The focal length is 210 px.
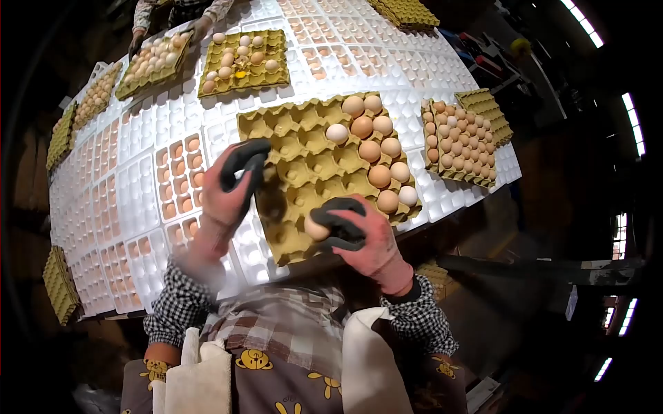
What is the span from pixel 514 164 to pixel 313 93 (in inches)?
39.92

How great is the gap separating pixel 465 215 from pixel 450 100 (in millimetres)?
1102

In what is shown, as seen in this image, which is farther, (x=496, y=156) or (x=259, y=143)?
(x=496, y=156)

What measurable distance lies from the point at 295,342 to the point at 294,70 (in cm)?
73.7

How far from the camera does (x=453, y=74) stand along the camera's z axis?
75.0 centimetres

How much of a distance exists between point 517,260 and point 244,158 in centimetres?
258.4

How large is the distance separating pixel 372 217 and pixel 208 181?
211 mm

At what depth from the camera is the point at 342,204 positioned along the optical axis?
0.954 feet

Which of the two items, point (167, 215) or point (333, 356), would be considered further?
point (167, 215)

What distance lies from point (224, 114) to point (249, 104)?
81 millimetres

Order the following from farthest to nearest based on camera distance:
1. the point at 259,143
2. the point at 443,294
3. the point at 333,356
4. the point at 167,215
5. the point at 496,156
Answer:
the point at 443,294 → the point at 496,156 → the point at 167,215 → the point at 259,143 → the point at 333,356

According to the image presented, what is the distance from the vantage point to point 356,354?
20.0cm

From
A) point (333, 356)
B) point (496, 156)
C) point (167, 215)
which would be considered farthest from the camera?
point (496, 156)

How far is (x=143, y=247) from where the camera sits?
1.457ft

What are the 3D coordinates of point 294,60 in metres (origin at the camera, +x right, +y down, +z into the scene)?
(-0.113, -0.510, 0.601)

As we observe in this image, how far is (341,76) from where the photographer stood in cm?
61.9

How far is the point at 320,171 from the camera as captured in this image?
1.283 feet

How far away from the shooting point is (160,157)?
0.493m

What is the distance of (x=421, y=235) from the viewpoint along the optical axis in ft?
4.684

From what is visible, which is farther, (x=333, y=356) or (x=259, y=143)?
(x=259, y=143)

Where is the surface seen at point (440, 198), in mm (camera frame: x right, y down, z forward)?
(376, -28, 632)

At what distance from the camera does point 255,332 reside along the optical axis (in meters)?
0.210

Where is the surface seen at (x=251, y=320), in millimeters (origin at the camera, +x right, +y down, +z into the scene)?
(-102, 152, 242)
